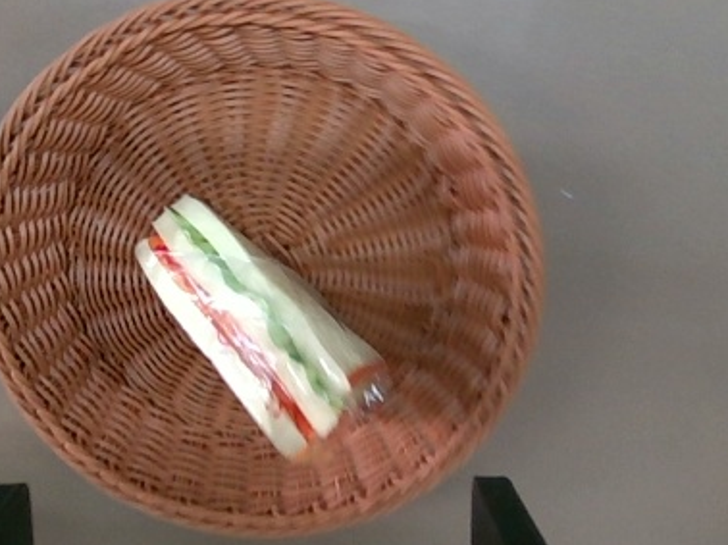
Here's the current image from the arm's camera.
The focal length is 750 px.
the surface at x=576, y=52 distance to camera (inches):
16
the surface at x=14, y=249 depth estimate (inches):
15
farther from viewpoint the sandwich at pixel x=260, y=351 vs the surface at x=588, y=361:
surface at x=588, y=361
the basket at pixel x=68, y=170 depth (from camera) (inches):
15
direct distance the sandwich at pixel x=260, y=351–the surface at x=698, y=499 (inches):
12
distance the basket at pixel x=68, y=170 to the surface at x=530, y=251 (inches):
10
camera-to-surface at x=530, y=251 distance (inches):
15
